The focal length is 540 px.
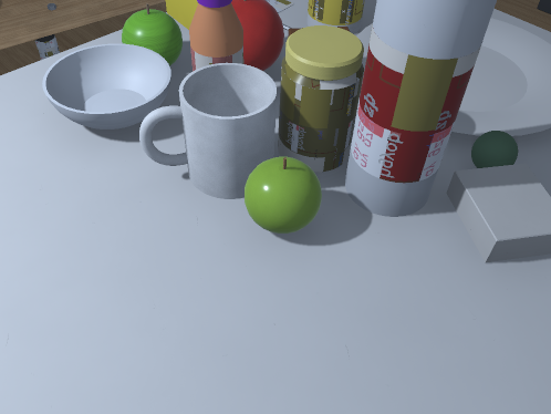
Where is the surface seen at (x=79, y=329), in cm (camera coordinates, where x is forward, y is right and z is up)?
(37.8, -13.9, -8.6)

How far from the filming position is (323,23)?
66.5 centimetres

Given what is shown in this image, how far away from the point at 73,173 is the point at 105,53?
151mm

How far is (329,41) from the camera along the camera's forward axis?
442 millimetres

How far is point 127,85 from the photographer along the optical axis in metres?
0.575

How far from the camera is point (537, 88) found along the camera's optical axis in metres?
0.598

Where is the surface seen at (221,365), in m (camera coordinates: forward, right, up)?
(0.362, -0.036, -0.108)

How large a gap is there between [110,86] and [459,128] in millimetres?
358

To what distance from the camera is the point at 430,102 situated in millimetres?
381

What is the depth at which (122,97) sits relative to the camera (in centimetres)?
56.4

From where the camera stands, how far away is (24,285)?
40.3 centimetres

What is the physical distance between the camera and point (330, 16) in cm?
65.5

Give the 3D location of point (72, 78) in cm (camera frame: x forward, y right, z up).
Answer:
(55.5, -20.6, 13.0)

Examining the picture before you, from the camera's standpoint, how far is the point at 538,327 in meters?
0.392
